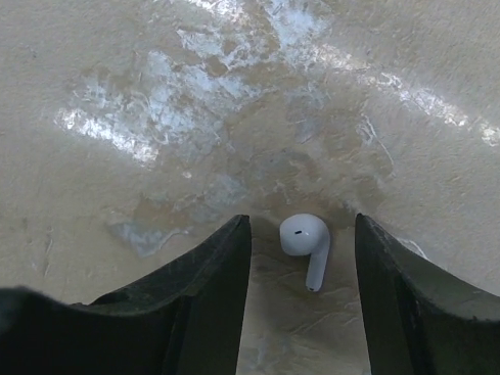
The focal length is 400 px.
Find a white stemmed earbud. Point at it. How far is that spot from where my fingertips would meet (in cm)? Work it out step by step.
Where the fingertips would meet: at (301, 224), depth ~ 14.9 cm
White stemmed earbud: at (303, 231), depth ~ 14.7 cm
Forward = object depth - fingertip depth = 14.7 - 14.9 = -0.2 cm
Right of the fingertips ~ 0.0 cm
Down from the fingertips ~ 0.2 cm
Distance = sqrt(forward**2 + right**2 + down**2) = sqrt((-0.2)**2 + 0.0**2 + 0.2**2) = 0.3 cm
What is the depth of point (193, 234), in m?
0.16
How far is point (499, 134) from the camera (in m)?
0.15
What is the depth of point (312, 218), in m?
0.15
